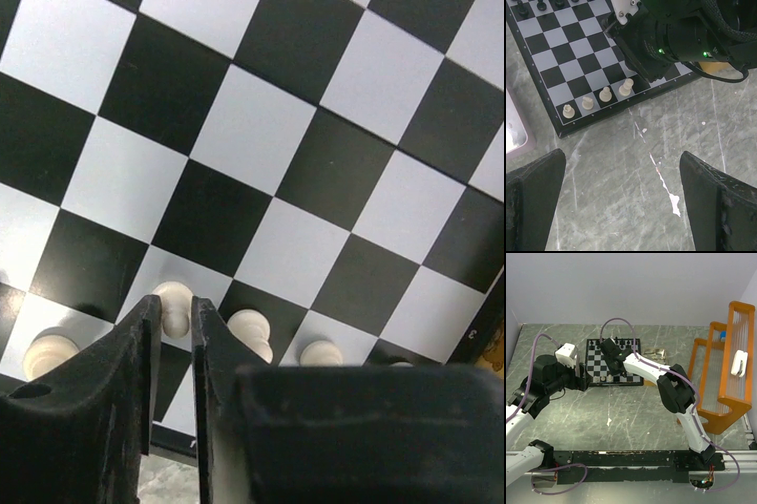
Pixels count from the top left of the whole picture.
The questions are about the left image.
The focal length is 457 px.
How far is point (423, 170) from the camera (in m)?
0.158
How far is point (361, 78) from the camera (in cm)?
14.8
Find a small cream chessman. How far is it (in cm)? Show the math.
Pixel: (172, 298)
Opposite edges: (172, 282), (172, 338)
Apparent size = 338 − 282 = 56 px
Physical size ≈ 1.9 cm
Distance = focal length × physical size ÷ apparent size = 457 × 1.9 ÷ 56 = 15.5 cm
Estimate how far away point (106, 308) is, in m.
0.159
